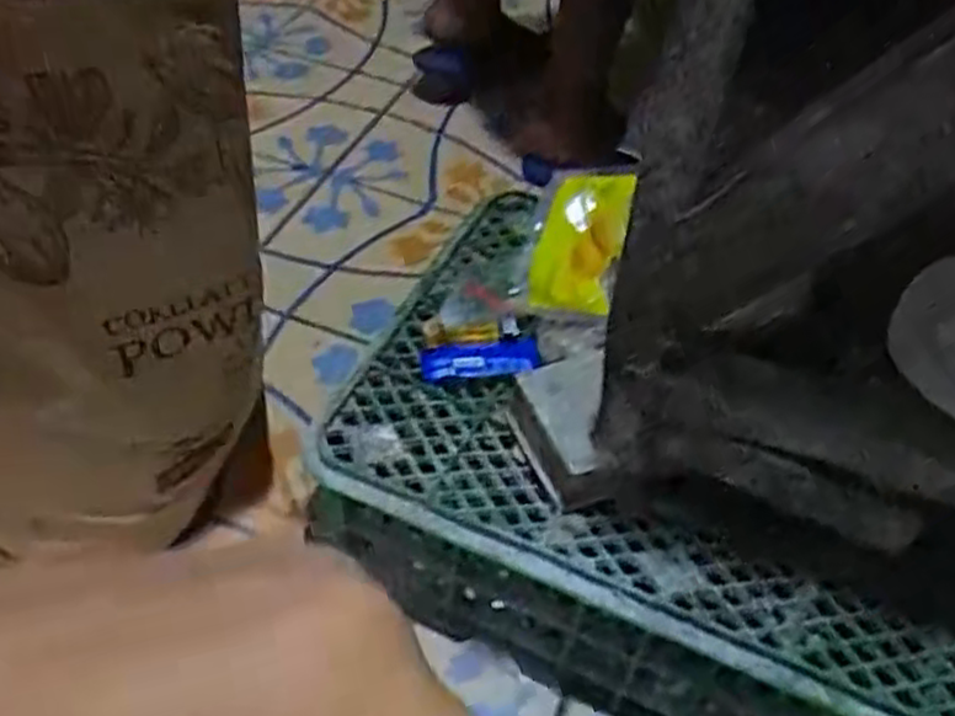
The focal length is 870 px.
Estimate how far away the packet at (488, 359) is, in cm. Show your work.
Endpoints: (419, 366), (539, 352)
Actual span ≈ 10.4 cm
Span in pixels = √((539 - 419)² + (366 - 352)²) = 121 px
Distance from the camera = focal length · actual span / span in pixels = 870 · 10.4 / 121 = 74.8 cm
